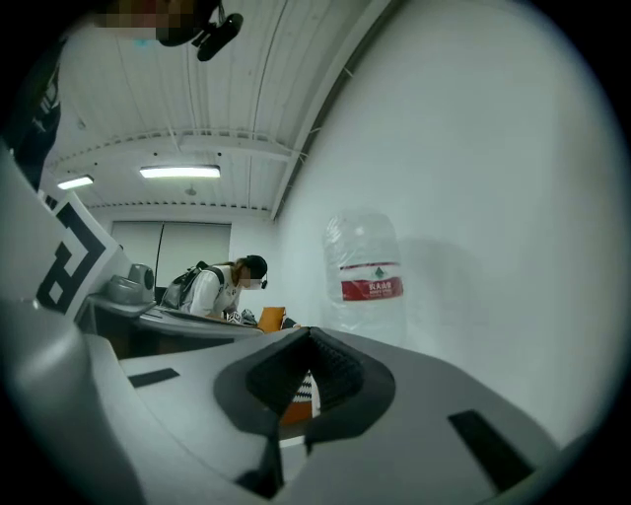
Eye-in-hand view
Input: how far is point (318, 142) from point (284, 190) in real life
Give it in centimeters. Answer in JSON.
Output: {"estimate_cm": 116.7}
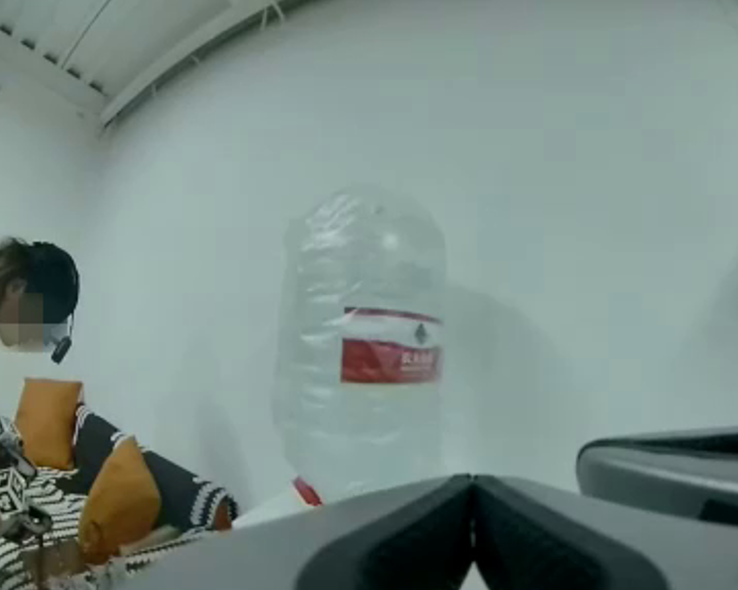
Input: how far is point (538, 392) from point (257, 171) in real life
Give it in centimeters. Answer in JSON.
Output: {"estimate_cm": 110.2}
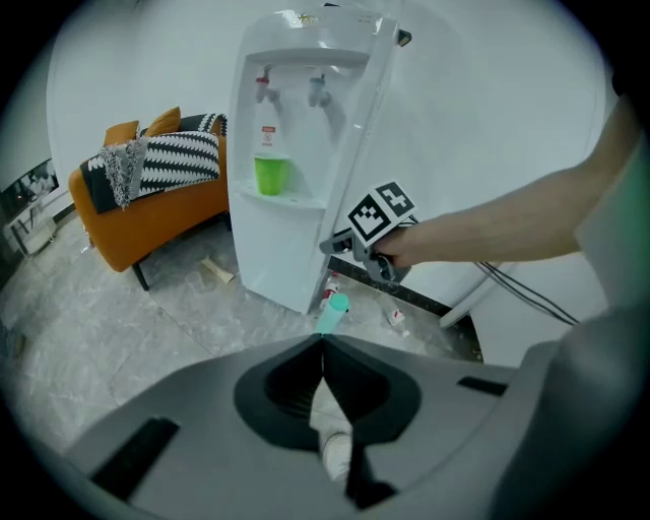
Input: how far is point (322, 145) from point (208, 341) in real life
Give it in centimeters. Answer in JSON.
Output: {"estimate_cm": 66.6}
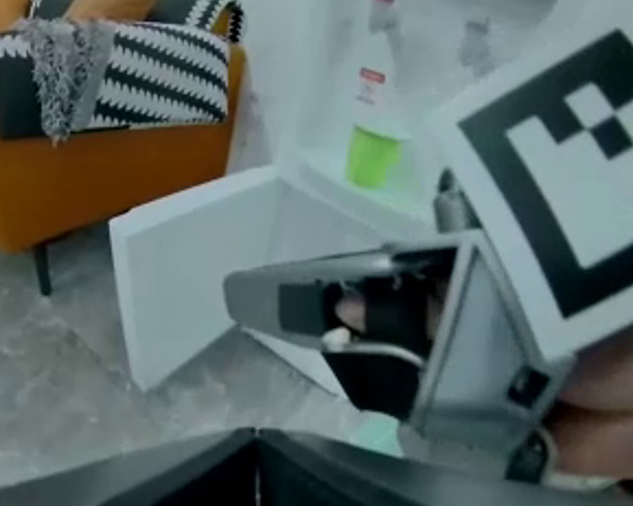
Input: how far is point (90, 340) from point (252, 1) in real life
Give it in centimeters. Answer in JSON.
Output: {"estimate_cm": 91.9}
